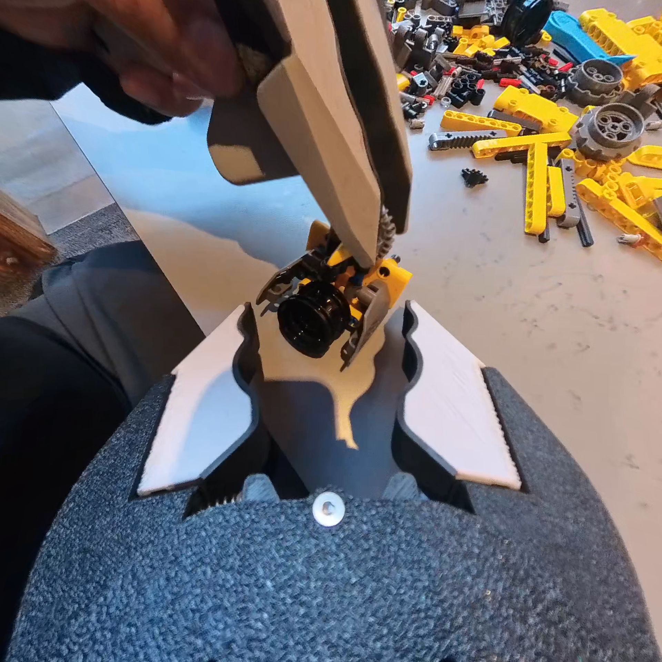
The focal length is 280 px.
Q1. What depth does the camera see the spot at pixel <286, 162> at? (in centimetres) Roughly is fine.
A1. 9

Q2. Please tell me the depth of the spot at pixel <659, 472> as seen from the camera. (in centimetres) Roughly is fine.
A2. 13

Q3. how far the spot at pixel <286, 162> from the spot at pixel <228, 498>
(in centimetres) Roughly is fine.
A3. 10

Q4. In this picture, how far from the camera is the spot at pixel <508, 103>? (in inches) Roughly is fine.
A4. 8

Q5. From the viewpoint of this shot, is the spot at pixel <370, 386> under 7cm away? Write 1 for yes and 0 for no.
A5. 0

